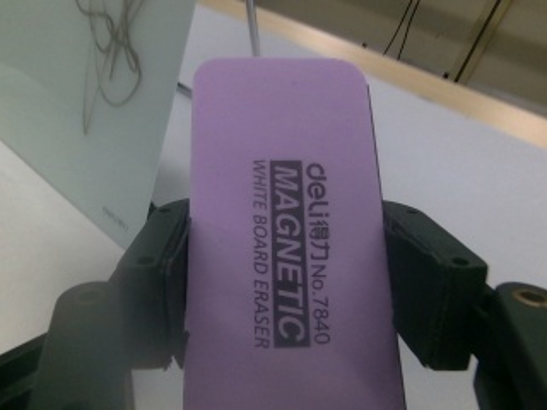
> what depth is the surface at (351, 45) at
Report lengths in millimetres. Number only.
474
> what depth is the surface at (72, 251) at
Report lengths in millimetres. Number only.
198
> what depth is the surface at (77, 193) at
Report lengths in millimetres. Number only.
215
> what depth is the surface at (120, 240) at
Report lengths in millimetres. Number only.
204
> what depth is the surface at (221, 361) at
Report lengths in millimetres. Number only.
82
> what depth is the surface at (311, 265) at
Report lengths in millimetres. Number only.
88
